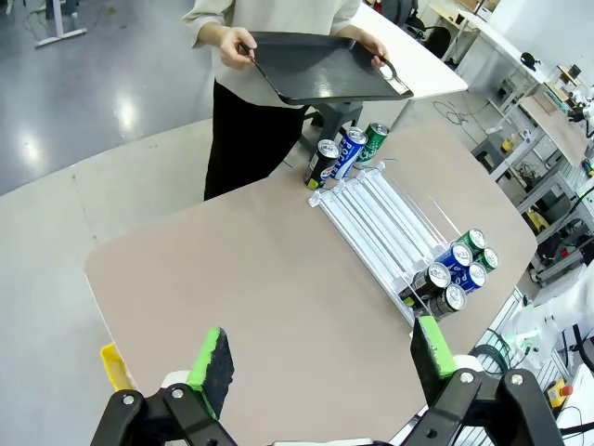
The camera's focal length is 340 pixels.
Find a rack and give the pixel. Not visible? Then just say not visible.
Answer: column 380, row 224
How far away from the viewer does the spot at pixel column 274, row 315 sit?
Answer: 59.3 centimeters.
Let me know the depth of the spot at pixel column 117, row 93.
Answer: 191.2 centimeters.
